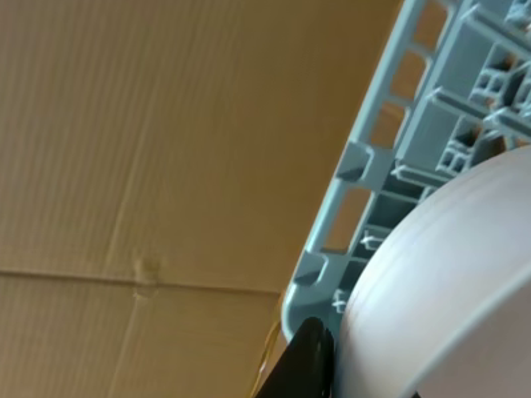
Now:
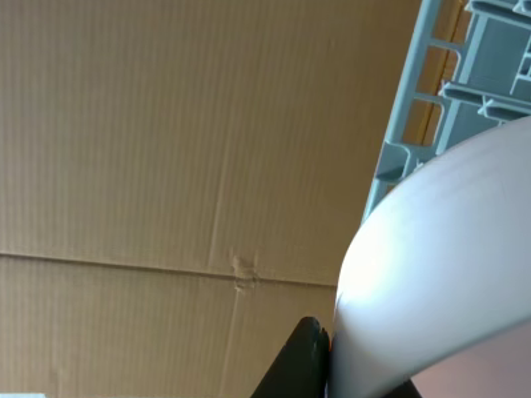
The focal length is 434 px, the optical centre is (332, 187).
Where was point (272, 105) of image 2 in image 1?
[201, 90]
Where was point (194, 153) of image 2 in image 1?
[102, 135]
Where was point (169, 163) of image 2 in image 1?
[67, 144]
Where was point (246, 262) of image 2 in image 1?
[151, 266]
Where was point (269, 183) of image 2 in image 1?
[188, 176]
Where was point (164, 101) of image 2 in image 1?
[68, 68]
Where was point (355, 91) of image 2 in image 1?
[292, 85]
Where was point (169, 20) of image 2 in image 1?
out of view
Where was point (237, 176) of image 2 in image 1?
[152, 166]
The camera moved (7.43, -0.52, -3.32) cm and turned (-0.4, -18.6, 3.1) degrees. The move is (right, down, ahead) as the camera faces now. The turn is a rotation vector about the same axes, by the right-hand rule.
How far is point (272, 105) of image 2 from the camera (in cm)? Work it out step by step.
In image 1: (201, 90)
Lens distortion: small
With the camera's turn undone = (201, 90) rotated by (0.4, 18.6, -3.1) degrees = (341, 94)
Disparity in x = 341 - 272 = 69 px
Pixels from centre = 341 - 332 = 9 px
Depth = (focal length × move right - pixels from centre × move ahead) / disparity = (434 × 7.43 - 9 × (-3.32)) / 69 = (3224.62 - (-29.88)) / 69 = 3254.5 / 69 = 47.2 cm
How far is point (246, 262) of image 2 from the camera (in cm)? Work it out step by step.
In image 1: (151, 266)
Lens distortion: small
With the camera's turn undone = (151, 266) rotated by (0.4, 18.6, -3.1) degrees = (305, 262)
Disparity in x = 305 - 246 = 59 px
Pixels from centre = 305 - 332 = -27 px
Depth = (focal length × move right - pixels from centre × move ahead) / disparity = (434 × 7.43 - (-27) × (-3.32)) / 59 = (3224.62 - 89.64) / 59 = 3134.98 / 59 = 53.1 cm
